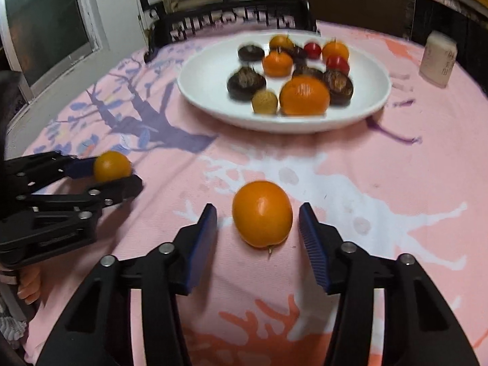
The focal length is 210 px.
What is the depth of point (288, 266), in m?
0.112
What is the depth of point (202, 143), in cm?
18.7
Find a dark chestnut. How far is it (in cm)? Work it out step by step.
Pixel: (243, 85)
Edge pixels: (230, 97), (258, 73)
Apparent span = √((258 − 230)² + (97 − 73)²) = 37 px
Physical span ≈ 3.8 cm
Distance = focal length × physical span ÷ apparent span = 210 × 3.8 ÷ 37 = 21.6 cm
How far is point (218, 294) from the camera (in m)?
0.102
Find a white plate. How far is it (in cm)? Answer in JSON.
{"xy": [203, 76], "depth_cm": 25.3}
